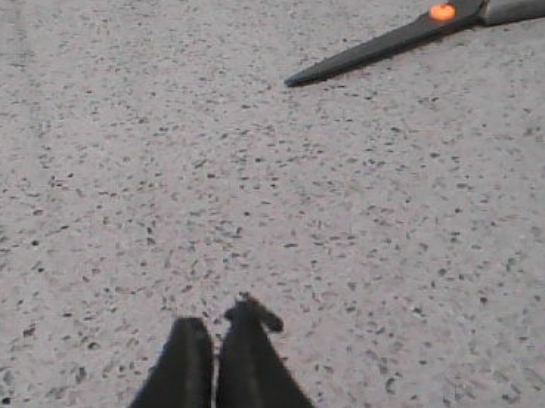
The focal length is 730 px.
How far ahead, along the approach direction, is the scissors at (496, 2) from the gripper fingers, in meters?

About 0.211 m.

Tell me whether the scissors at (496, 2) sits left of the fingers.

No.

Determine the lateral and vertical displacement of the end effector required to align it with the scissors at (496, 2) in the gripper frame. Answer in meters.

0.121 m to the right, then 0.027 m up.

